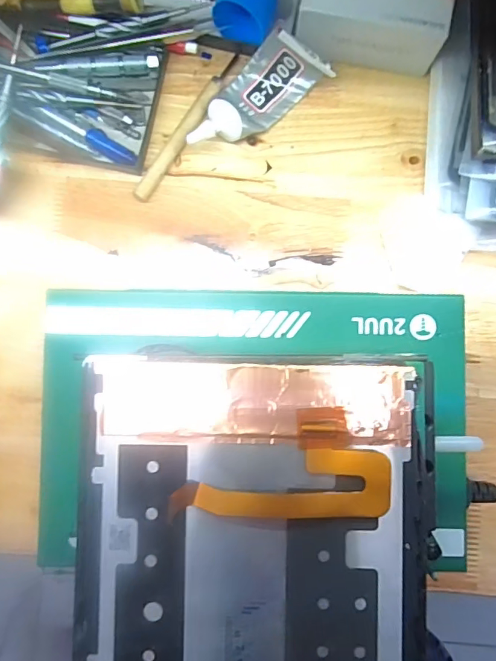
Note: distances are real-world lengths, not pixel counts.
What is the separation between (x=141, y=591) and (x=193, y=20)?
0.355 metres

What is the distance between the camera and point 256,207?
1.100 feet

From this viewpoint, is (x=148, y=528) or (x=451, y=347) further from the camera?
(x=451, y=347)

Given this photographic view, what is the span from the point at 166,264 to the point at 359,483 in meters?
0.208

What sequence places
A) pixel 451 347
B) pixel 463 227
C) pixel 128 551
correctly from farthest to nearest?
pixel 463 227 > pixel 451 347 > pixel 128 551

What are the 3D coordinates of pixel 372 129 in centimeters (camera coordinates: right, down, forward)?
(9.4, -15.1, 33.8)

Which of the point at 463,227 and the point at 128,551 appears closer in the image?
the point at 128,551

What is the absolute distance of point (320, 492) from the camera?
0.193 meters

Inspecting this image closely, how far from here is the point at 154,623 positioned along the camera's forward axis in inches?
7.50

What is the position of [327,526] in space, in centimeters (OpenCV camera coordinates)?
(3.4, 8.5, 19.4)

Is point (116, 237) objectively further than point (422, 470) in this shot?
Yes

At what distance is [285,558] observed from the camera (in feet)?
0.634

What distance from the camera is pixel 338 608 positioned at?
0.192m

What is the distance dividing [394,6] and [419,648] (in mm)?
362

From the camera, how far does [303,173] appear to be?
1.098 ft

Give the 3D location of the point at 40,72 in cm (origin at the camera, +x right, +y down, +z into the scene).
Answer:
(-14.1, -17.5, 30.4)

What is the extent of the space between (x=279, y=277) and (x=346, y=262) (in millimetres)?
51

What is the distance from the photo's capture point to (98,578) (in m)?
0.192

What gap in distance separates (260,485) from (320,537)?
0.034 metres

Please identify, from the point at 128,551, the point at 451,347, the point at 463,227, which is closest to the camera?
the point at 128,551

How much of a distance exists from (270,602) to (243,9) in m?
0.356

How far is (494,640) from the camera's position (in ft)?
3.401

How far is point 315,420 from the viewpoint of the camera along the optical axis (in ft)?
0.639
